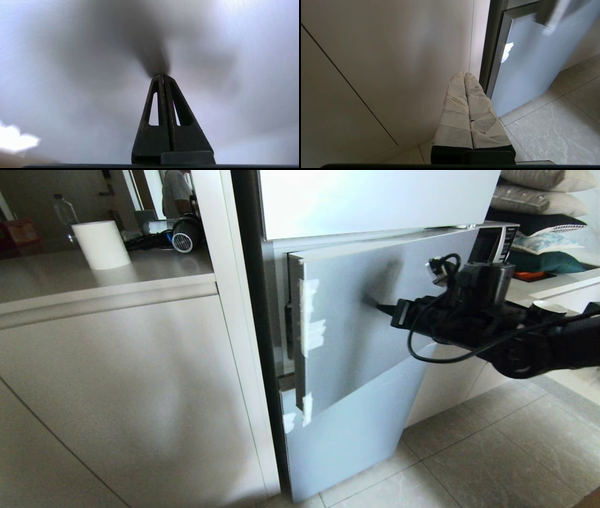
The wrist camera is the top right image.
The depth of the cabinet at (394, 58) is 44.7 centimeters.
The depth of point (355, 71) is 40.8 centimeters.
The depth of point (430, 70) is 55.9 centimeters.
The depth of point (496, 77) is 69.2 centimeters.
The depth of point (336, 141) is 53.8 centimeters.
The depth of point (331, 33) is 32.3 centimeters.
